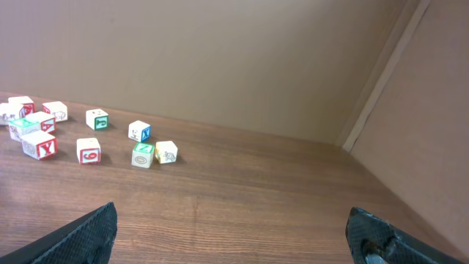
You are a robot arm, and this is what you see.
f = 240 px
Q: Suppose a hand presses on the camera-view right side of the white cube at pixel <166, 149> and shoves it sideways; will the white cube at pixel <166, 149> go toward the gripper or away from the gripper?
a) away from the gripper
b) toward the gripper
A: a)
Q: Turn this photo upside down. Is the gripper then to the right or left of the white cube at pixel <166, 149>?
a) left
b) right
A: a)
